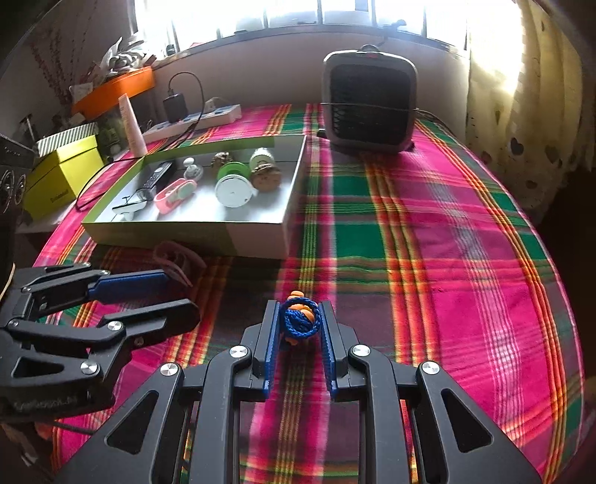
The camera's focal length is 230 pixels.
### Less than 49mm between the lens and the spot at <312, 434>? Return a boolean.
false

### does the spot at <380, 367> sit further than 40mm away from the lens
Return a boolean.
true

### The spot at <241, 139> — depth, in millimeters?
239mm

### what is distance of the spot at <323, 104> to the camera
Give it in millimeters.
243mm

